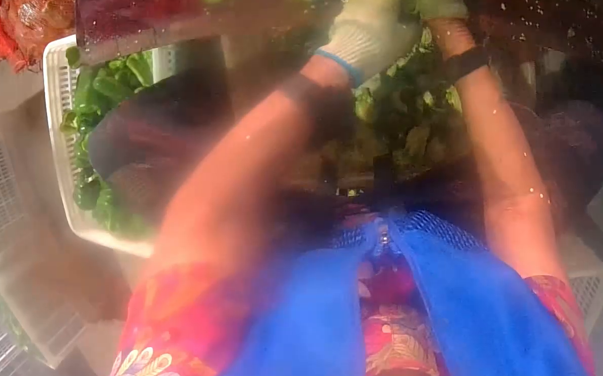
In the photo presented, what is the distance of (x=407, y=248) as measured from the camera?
0.21 m

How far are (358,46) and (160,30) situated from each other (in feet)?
0.94

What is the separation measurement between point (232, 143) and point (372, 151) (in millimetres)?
301

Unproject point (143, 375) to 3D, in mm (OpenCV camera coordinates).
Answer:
(-93, 119, 150)

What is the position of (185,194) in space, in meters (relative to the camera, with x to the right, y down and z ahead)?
(-0.103, 0.006, 0.266)

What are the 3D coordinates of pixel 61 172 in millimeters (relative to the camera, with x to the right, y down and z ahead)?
(-591, -46, 608)

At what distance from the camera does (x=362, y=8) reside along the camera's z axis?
0.28 meters

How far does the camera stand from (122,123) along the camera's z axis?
32.8 centimetres

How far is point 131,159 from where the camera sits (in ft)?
1.09

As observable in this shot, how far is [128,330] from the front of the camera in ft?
0.60

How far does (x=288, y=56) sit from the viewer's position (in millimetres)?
384

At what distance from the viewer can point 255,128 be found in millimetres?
278

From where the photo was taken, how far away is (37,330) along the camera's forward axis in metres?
0.78

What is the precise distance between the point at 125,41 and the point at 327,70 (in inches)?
13.01

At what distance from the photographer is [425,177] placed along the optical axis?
0.52 meters
